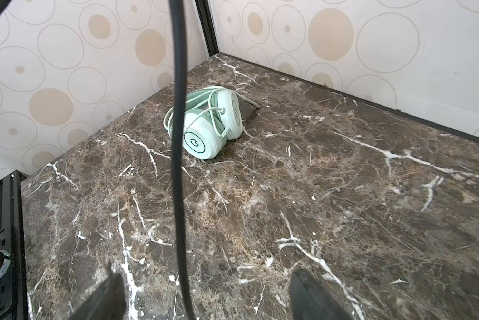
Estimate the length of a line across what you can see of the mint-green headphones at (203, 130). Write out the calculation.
Real size ~ 14.7 cm
Endpoints: (189, 153), (230, 89)
Size in pixels = sqrt((230 - 189)**2 + (153 - 89)**2) = 76 px
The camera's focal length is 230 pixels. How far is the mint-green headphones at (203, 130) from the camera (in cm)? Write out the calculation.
Depth = focal length * real size / size in pixels = 230 * 14.7 / 76 = 44.5 cm
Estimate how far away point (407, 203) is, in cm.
33.3
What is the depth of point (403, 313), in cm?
26.0
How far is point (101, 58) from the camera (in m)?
0.68
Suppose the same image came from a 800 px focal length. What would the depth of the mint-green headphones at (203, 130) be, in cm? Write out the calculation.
Depth = focal length * real size / size in pixels = 800 * 14.7 / 76 = 154.7 cm
